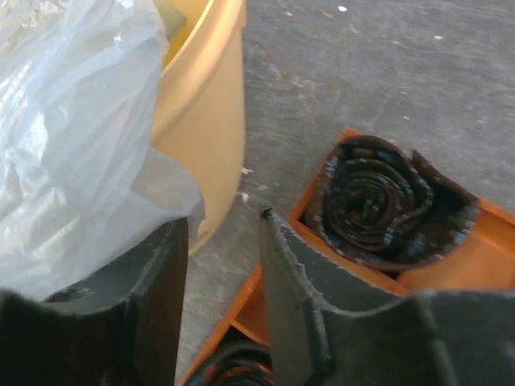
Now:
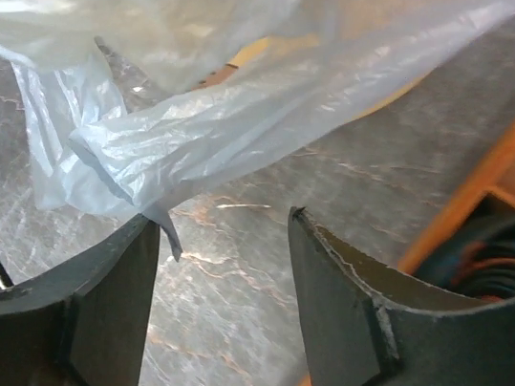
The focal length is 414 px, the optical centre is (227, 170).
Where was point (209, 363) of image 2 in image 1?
out of view
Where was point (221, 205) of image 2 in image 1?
hidden
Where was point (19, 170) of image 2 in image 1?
out of view
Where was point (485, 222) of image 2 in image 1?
[220, 350]
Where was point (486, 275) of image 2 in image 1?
[234, 379]
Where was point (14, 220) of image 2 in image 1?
out of view
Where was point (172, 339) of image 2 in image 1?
out of view
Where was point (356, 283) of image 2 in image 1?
on the gripper
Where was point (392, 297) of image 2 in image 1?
on the gripper
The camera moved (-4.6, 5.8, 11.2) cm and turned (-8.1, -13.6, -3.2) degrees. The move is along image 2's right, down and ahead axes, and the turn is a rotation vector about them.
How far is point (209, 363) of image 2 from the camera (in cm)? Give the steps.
In image 1: out of view, so can't triangulate
Estimated depth ≈ 23.9 cm
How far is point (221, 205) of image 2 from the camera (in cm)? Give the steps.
In image 1: hidden, so can't triangulate
Estimated depth ≈ 25.9 cm
